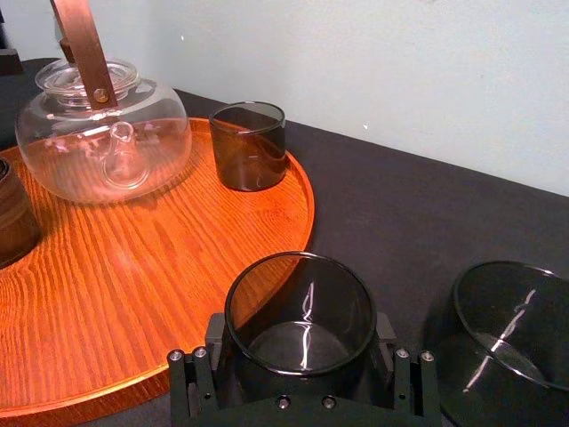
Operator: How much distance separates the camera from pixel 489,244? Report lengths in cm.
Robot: ~26 cm
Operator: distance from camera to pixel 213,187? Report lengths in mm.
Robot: ~324 mm
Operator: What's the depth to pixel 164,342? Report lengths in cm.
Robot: ~20 cm
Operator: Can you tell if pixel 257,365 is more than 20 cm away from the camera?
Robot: nope
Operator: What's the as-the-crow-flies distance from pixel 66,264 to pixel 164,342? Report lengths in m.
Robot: ~0.11 m
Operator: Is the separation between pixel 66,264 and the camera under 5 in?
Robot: nope
